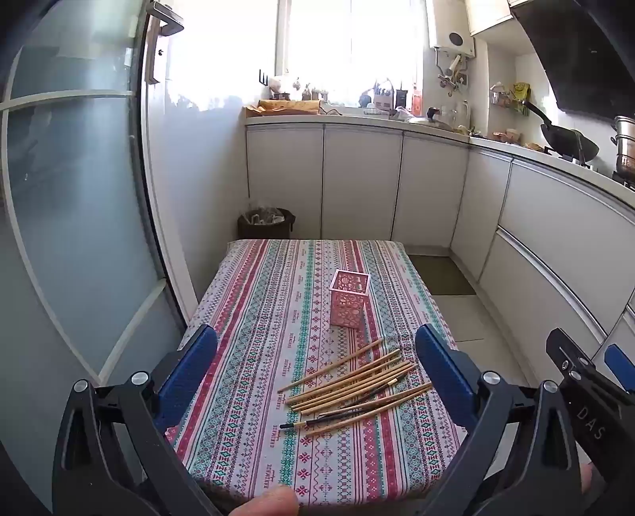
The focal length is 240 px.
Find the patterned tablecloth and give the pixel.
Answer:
(246,357)

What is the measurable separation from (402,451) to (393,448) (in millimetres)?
17

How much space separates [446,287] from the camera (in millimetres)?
1146

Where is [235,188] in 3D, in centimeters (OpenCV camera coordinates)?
(-38.1, -33.0, 106.0)

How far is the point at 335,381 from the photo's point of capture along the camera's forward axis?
391mm

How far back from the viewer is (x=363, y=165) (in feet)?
3.807

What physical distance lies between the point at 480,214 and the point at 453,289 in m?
0.416

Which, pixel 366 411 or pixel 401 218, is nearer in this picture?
pixel 366 411

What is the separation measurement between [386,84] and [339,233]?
1.142 m

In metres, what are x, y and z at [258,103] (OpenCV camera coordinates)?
(-0.352, -0.923, 1.210)

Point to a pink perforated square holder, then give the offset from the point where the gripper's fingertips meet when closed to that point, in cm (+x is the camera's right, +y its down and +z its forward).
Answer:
[350, 298], offset (6.5, 4.1, 34.3)

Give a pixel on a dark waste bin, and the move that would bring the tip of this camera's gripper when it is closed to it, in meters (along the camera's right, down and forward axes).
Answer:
(266, 229), offset (-0.225, -0.167, 0.938)

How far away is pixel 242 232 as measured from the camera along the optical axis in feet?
3.681

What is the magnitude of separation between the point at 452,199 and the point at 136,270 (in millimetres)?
1424

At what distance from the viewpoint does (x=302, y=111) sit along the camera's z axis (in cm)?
103.6

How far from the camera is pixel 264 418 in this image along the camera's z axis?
324mm

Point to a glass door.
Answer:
(79, 198)

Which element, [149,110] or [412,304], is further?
[412,304]

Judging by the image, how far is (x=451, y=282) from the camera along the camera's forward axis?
1180 mm

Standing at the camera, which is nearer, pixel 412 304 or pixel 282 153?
pixel 412 304

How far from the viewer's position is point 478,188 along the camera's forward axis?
101.0cm
